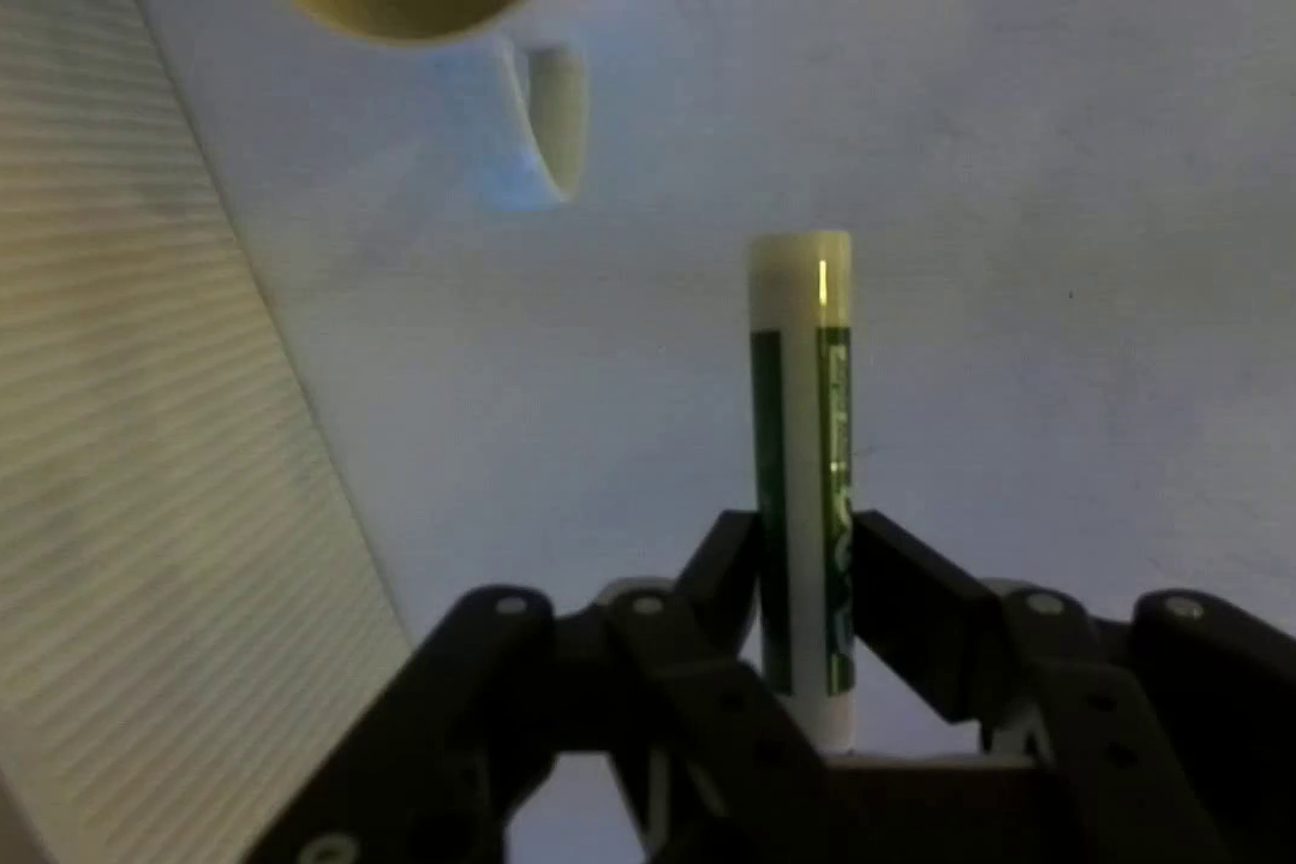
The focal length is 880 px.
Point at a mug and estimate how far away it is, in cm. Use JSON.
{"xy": [478, 34], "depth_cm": 16.4}
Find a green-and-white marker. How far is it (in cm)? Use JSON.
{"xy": [799, 262], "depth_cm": 14.5}
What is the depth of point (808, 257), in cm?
14.4
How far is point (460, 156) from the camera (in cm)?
28.3
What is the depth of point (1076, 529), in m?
0.282
